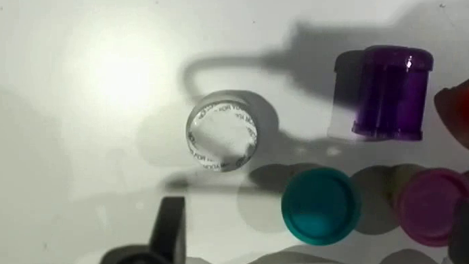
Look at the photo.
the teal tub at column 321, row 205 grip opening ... 4.9 centimetres
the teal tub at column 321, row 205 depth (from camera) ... 32.0 centimetres
